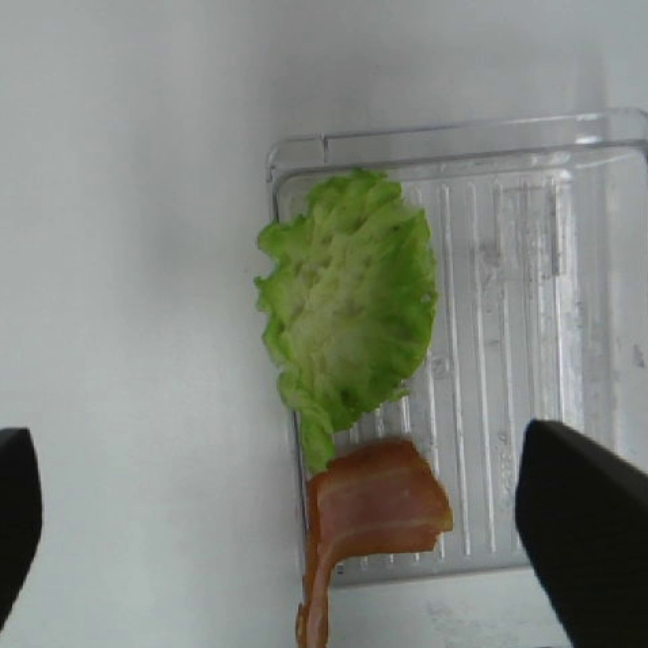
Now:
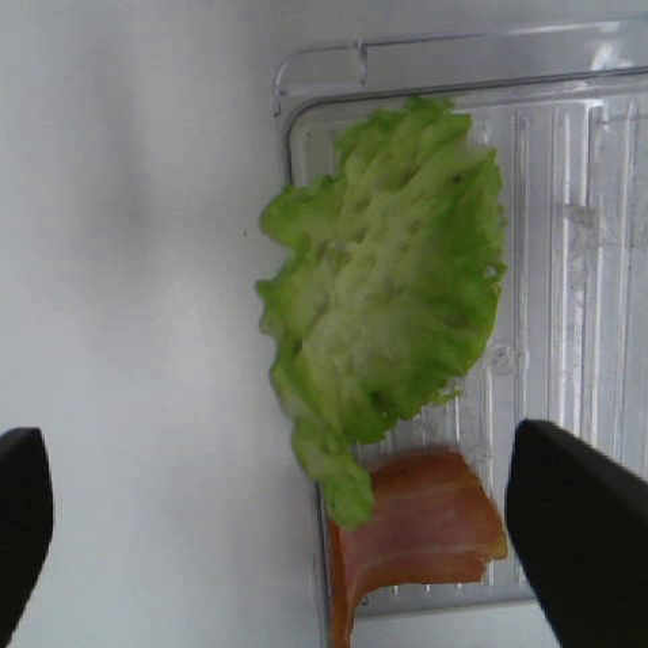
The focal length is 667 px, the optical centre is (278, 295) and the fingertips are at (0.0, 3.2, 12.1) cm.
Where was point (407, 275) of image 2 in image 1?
[364, 298]
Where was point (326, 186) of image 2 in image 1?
[299, 222]
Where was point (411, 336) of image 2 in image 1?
[369, 346]
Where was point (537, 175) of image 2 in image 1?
[456, 229]
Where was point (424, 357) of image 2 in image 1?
[380, 362]
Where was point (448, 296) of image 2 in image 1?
[395, 315]
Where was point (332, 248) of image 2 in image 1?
[306, 269]
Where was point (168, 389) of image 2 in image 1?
[185, 390]
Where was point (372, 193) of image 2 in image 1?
[333, 233]
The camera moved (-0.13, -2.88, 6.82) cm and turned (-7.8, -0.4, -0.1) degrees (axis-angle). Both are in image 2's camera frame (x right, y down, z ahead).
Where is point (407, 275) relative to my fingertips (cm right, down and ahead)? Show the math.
In image 1: (364, 298)
Lens distortion: small
Without the rotation = (364, 298) rotated by (7.8, 0.4, 0.1) degrees = (370, 207)
Shift in y = 207 − 275 = -68 px
Pixels from centre = 207 − 295 = -88 px
Depth = (focal length × move down − pixels from centre × move ahead) ÷ shift = (667 × (-2.88) − (-88) × 6.82) ÷ (-68) = (-1920.96 − (-600.16)) ÷ (-68) = -1320.8 ÷ (-68) = 19.4 cm
Right of the camera = (x − centre x) × depth ÷ focal length = (407 − 278) × 19.4 ÷ 667 = 3.8 cm
Down from the camera = (y − centre y) × depth ÷ focal length = (275 − 295) × 19.4 ÷ 667 = -0.6 cm
Offset = (right, down, depth) − fingertips = (3.8, -0.6, 19.4) − (0.0, 3.2, 12.1) = (3.8, -3.8, 7.3) cm
Between the fingers? no
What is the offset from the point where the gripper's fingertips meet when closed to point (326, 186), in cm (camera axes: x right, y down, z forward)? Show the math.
In image 1: (299, 222)
Lens distortion: small
Without the rotation = (299, 222) rotated by (7.8, 0.4, 0.1) degrees = (304, 128)
Shift in y = 128 − 186 = -58 px
Pixels from centre = 128 − 295 = -167 px
Depth = (focal length × move down − pixels from centre × move ahead) ÷ shift = (667 × (-2.88) − (-167) × 6.82) ÷ (-58) = (-1920.96 − (-1138.94)) ÷ (-58) = -782.02 ÷ (-58) = 13.5 cm
Right of the camera = (x − centre x) × depth ÷ focal length = (326 − 278) × 13.5 ÷ 667 = 1.0 cm
Down from the camera = (y − centre y) × depth ÷ focal length = (186 − 295) × 13.5 ÷ 667 = -2.2 cm
Offset = (right, down, depth) − fingertips = (1.0, -2.2, 13.5) − (0.0, 3.2, 12.1) = (1.0, -5.4, 1.4) cm
Between the fingers? no
